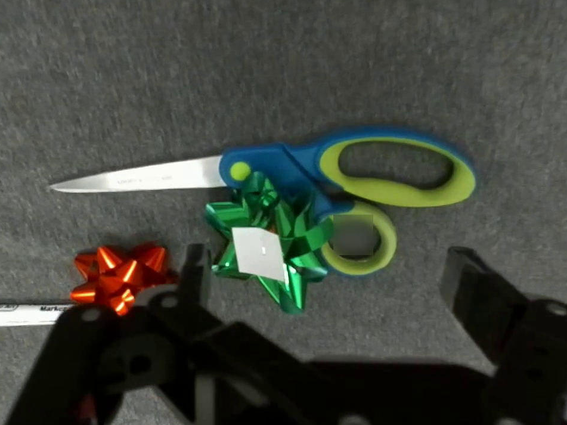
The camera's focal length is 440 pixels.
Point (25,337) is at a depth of 25.7 centimeters.
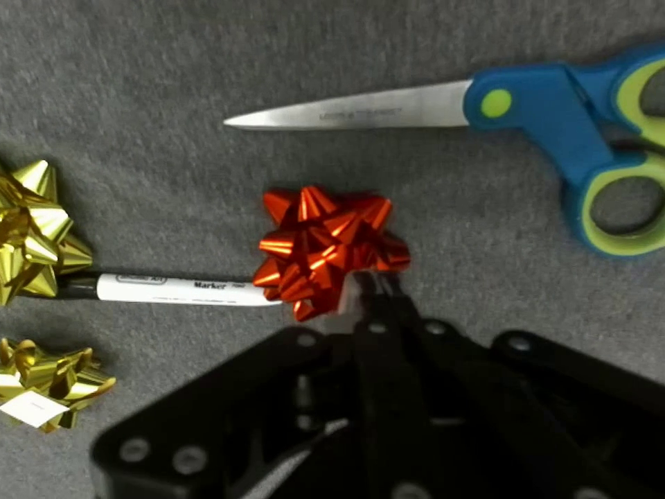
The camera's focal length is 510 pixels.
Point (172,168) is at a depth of 20.2 centimeters.
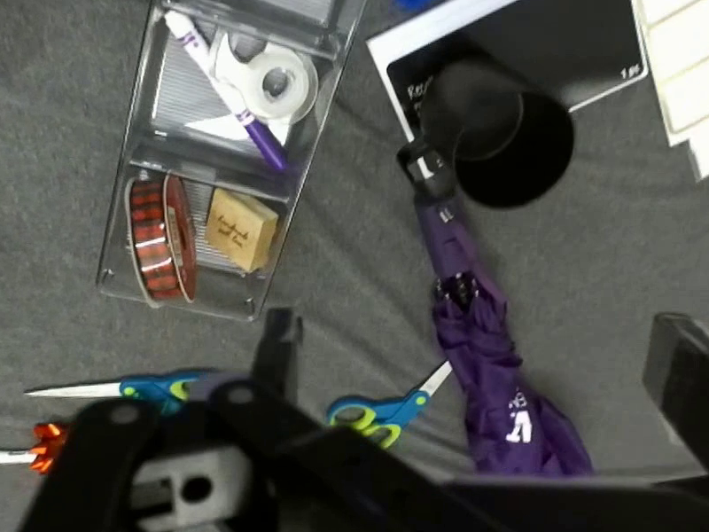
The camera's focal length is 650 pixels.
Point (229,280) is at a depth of 57.5 centimeters.
